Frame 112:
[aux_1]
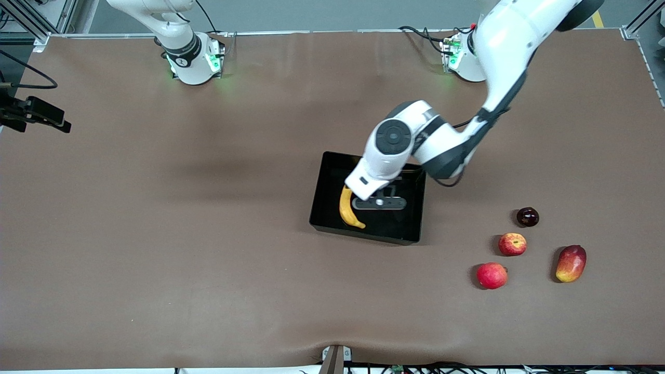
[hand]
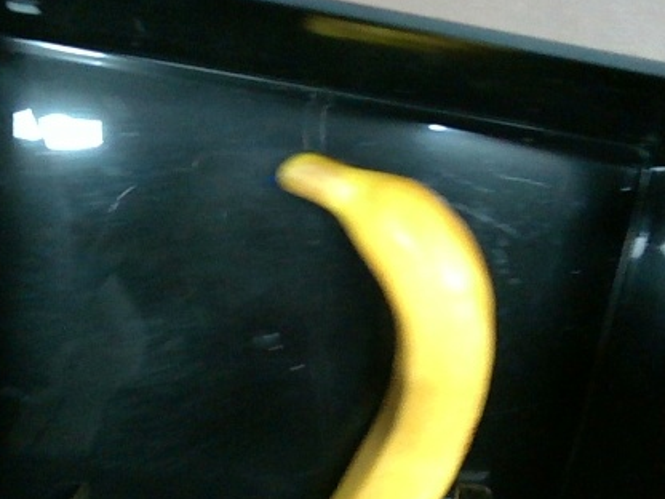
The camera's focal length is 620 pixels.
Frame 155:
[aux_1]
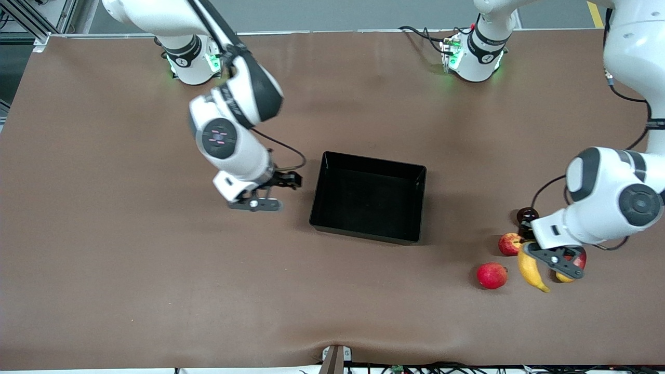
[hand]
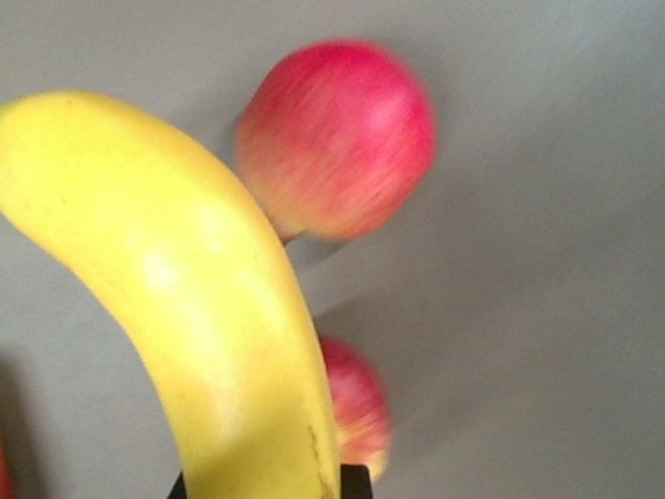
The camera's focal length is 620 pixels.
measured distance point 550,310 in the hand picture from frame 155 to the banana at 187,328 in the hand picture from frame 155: 9 inches
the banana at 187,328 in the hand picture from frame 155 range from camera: 4 inches
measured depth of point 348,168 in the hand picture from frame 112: 10 inches
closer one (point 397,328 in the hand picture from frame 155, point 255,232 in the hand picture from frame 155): point 255,232 in the hand picture from frame 155
